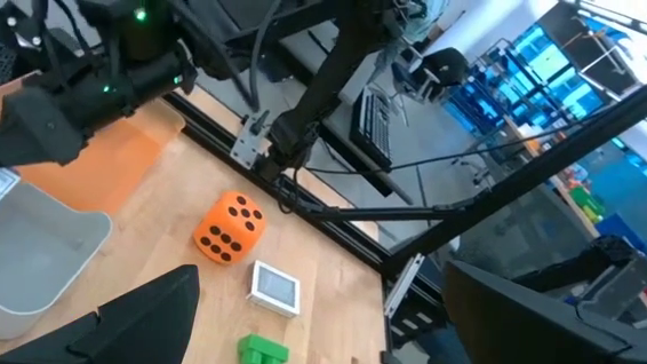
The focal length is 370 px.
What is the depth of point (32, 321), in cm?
32.4
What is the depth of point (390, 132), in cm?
119.8
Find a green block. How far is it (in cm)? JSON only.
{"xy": [254, 342], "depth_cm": 48.8}
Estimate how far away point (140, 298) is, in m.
0.08
